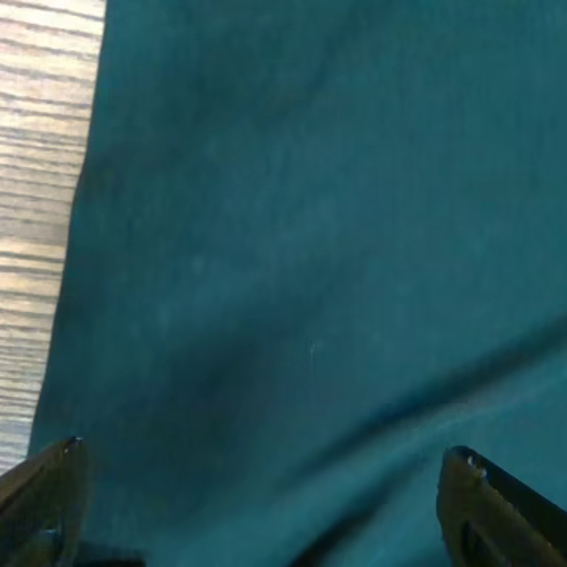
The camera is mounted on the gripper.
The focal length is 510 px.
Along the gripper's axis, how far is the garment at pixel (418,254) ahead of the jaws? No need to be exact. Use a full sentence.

Looking down the gripper's axis, the fingertips are behind the garment at pixel (418,254) by 114 mm.

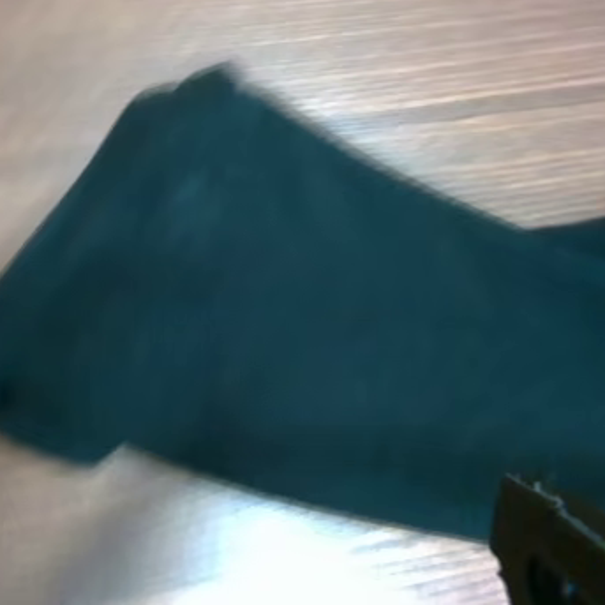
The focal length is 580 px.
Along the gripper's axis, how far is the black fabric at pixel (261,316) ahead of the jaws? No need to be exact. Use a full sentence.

Looking down the gripper's axis, the fingertips are behind the black fabric at pixel (261,316) by 176 mm.

